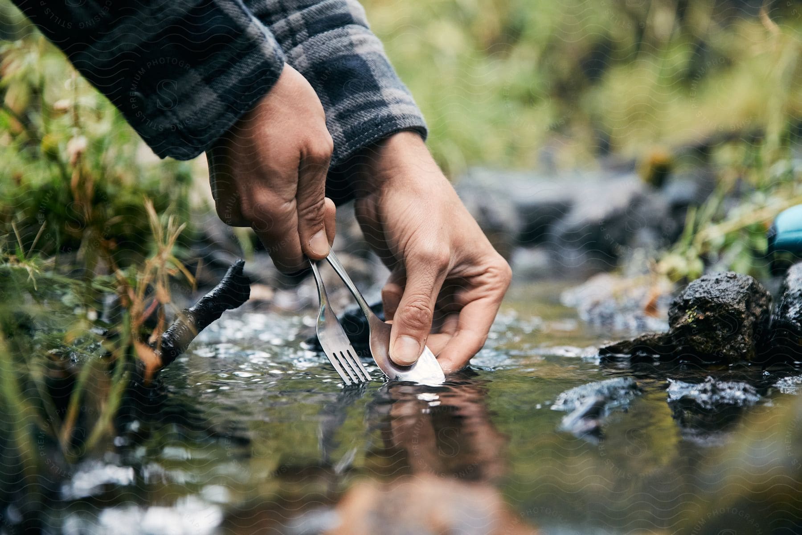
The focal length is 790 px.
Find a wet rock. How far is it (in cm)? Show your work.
Location: (709, 323)
Edges: (602, 355), (769, 302)
Span in the image = √((769 − 602)² + (355 − 302)²) = 175 px
Physical span ≈ 14.5 cm
Distance = focal length × physical span / span in the image = 790 × 14.5 / 175 = 65.5 cm
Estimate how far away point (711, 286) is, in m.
0.661
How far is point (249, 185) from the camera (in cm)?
55.5
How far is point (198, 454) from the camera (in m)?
0.477
